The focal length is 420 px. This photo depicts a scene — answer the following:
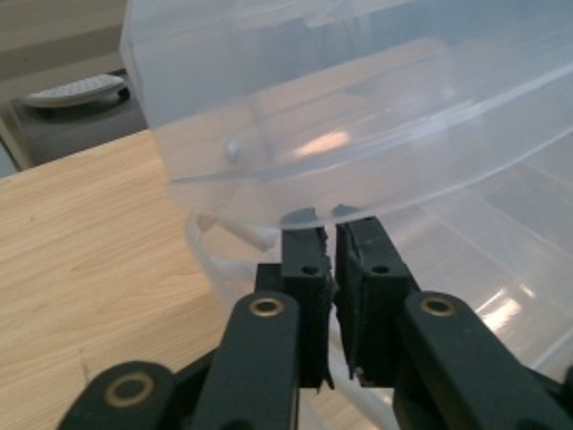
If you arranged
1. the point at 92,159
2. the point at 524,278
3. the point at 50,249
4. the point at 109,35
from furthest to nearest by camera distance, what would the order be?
1. the point at 109,35
2. the point at 92,159
3. the point at 50,249
4. the point at 524,278

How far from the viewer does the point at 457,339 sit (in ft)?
0.211

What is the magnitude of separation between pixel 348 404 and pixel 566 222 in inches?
9.64

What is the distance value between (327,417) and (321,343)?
187 millimetres

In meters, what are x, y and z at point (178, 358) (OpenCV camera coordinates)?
(-0.072, 0.096, 0.276)

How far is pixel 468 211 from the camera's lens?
358mm

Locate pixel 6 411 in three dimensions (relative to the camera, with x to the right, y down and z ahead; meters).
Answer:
(-0.174, 0.123, 0.254)

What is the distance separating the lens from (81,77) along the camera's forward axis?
1305 millimetres

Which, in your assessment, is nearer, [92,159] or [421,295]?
[421,295]

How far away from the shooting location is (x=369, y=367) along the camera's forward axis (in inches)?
3.28

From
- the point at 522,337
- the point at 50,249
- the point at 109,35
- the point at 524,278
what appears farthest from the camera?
the point at 109,35

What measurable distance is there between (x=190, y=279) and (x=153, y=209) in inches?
3.92

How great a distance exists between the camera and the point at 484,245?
0.329 metres

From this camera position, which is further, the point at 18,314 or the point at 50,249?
the point at 50,249

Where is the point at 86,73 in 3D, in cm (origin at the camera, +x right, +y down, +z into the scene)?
(-63.5, -44.9, 130.7)

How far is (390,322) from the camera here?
81 mm

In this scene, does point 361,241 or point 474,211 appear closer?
point 361,241

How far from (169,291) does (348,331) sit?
253mm

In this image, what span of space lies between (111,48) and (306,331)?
146.0 cm

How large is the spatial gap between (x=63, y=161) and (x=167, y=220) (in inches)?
6.79

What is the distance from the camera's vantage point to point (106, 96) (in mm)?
1837

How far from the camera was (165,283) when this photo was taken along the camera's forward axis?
0.325 meters

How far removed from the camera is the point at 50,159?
1548 millimetres
